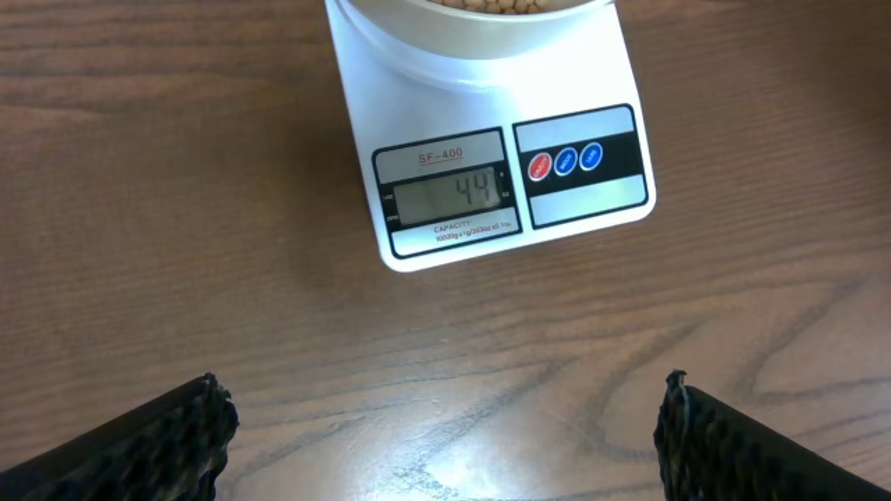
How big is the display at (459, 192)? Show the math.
True size ≈ 5.0 cm
Edge pixels: (398, 206), (496, 185)
Size in pixels = √((496 - 398)² + (206 - 185)²) = 100 px
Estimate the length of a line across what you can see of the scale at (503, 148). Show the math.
True size ≈ 14.8 cm
Edge pixels: (356, 138), (632, 79)
Size in pixels = √((632 - 356)² + (138 - 79)²) = 282 px
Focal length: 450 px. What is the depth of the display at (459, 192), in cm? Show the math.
Distance from the camera = focal length × true size / size in pixels = 450 × 5.0 / 100 = 22.5 cm
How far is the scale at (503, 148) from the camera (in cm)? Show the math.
Distance from the camera = focal length × true size / size in pixels = 450 × 14.8 / 282 = 23.6 cm
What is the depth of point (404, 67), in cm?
22.0
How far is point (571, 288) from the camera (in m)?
0.249
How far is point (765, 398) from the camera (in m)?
0.256
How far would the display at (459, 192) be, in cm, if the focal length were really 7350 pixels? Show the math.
Distance from the camera = focal length × true size / size in pixels = 7350 × 5.0 / 100 = 367.5 cm
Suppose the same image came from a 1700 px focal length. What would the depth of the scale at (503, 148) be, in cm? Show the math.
Distance from the camera = focal length × true size / size in pixels = 1700 × 14.8 / 282 = 89.2 cm
